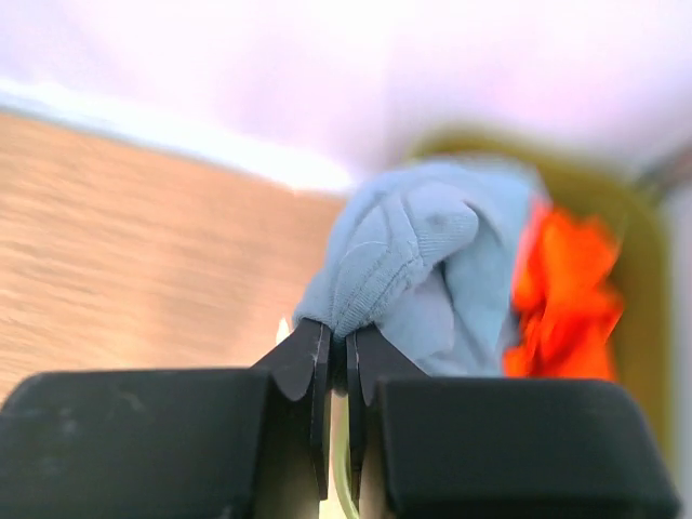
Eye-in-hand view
Query: How far into the scene is point 460,26, counting from the camera? No need to be exact.
Result: 33 cm
Query: i need the depth for point 109,319
No need to be exact.
Result: 49 cm
Query: What's the z-distance of point 65,163 from the camera? No need to be exact.
Result: 55 cm
Query: closest to cam between point 7,350 and point 327,30?
Result: point 327,30
Query: Tell me how far into the scene point 461,103 sits, measured from the camera. No need to be exact.
Result: 41 cm
Query: How much distance separates the camera from point 38,92? No need to be exact.
Result: 54 cm
